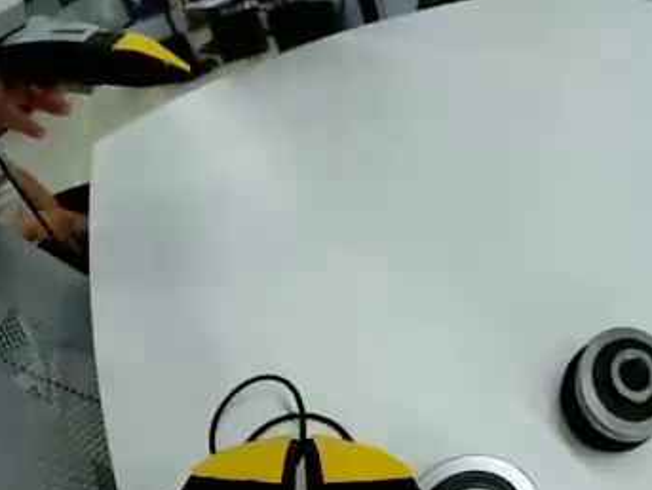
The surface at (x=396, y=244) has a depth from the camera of 195 millimeters.
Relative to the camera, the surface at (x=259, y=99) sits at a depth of 386 millimeters.
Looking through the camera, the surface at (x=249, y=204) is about 247 millimeters away.
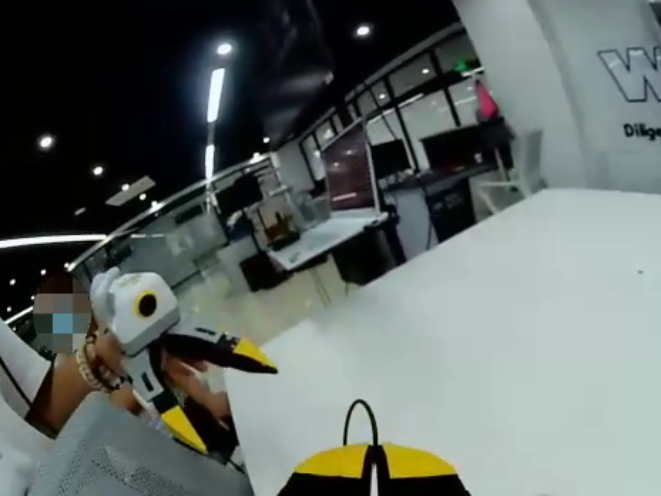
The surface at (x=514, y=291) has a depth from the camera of 392 millimeters.
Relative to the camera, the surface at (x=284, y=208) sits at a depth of 5006 millimeters.
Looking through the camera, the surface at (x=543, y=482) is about 128 millimeters away.
